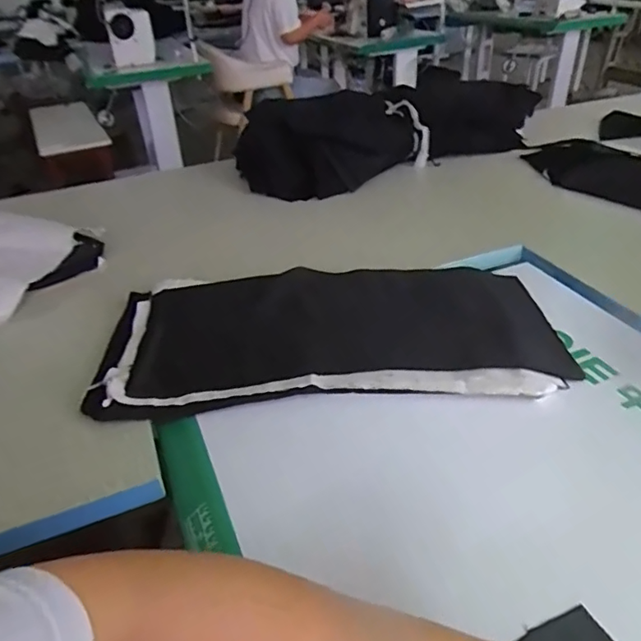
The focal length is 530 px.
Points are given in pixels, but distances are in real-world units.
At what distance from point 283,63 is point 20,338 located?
2.316 meters

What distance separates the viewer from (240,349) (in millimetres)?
571

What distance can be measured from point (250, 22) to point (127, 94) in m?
0.666

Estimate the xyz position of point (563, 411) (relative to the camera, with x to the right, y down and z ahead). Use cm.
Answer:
(23.0, 8.6, 50.1)

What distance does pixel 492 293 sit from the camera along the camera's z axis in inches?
24.73

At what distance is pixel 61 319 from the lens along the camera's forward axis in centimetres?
69.2

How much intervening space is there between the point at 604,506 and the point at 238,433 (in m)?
0.321

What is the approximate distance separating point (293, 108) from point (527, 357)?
25.82 inches

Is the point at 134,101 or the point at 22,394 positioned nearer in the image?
the point at 22,394

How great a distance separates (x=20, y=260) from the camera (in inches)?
29.73

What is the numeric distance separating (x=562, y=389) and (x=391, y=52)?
2.417m

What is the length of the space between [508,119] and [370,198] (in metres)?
0.451

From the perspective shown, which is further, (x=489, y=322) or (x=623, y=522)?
(x=489, y=322)

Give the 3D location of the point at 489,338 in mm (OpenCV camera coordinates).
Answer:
(191, 20, 598)

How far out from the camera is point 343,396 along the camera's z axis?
1.767ft

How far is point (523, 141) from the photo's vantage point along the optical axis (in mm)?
1153

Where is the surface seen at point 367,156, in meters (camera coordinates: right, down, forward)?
(0.091, -0.316, 1.020)

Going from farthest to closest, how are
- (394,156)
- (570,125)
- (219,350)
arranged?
(570,125) > (394,156) > (219,350)

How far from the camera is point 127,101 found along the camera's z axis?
8.405 ft

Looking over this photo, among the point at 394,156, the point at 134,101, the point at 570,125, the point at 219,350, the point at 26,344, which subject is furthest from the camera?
the point at 134,101

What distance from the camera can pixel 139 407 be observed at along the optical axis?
20.62 inches

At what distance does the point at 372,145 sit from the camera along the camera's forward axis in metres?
1.029
